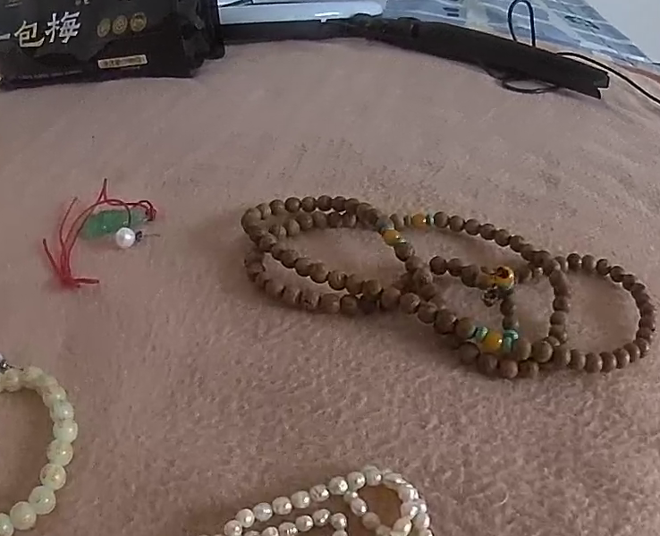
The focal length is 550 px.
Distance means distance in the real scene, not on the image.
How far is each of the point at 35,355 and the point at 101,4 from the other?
0.359 m

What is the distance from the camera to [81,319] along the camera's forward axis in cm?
18.4

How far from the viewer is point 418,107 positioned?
344 millimetres

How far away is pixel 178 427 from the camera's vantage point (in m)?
0.148

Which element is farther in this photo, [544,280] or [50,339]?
[544,280]

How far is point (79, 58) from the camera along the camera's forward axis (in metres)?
0.424

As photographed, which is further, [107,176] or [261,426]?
[107,176]

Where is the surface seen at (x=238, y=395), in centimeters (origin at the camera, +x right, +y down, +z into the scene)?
(-2.7, 3.7, 15.7)

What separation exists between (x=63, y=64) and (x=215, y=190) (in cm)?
29.7

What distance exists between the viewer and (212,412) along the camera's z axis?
0.152 metres

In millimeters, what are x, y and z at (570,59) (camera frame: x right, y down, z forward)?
(194, -186, 409)

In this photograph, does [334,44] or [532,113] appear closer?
[532,113]

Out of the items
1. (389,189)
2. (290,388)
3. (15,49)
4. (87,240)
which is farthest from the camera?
(15,49)

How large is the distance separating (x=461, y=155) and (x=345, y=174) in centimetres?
6.7

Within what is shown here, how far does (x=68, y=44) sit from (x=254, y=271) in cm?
36.7

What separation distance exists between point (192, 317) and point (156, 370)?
2.5 cm

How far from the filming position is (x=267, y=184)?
254 millimetres

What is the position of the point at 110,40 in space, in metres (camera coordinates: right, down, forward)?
(-0.175, -0.201, 0.410)

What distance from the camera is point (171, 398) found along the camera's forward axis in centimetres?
15.6

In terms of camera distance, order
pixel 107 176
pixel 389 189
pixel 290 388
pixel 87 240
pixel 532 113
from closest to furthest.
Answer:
pixel 290 388 → pixel 87 240 → pixel 389 189 → pixel 107 176 → pixel 532 113

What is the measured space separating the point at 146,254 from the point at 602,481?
0.181 m

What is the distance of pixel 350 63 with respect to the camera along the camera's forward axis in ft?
1.398

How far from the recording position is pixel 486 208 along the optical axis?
9.51 inches
